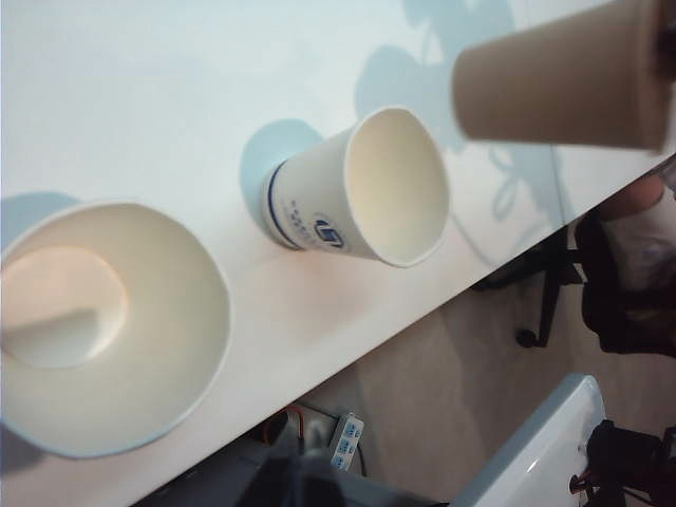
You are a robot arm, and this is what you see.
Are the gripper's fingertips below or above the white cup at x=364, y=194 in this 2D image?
In the 2D image, the gripper's fingertips are below the white cup at x=364, y=194.

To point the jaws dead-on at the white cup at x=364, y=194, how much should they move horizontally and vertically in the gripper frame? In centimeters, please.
Shift 1.7 centimeters right and 2.2 centimeters down.

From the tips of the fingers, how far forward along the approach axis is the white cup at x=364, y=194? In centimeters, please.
That'd be 18.8 centimeters.

